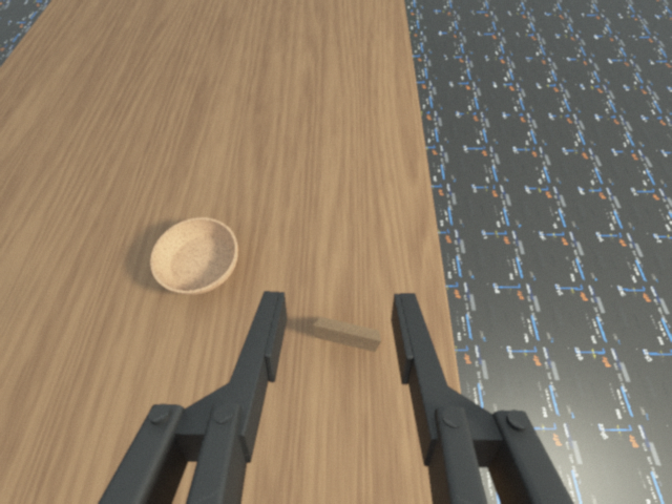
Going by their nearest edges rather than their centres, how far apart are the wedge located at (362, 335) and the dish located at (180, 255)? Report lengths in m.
0.106 metres
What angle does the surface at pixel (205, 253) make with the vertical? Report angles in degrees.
90°
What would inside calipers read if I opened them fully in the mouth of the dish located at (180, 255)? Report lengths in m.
0.086 metres
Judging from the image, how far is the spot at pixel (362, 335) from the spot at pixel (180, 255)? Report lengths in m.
0.228 metres
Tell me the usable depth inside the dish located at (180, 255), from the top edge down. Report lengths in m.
0.023 metres
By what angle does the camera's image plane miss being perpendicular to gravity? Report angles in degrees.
28°
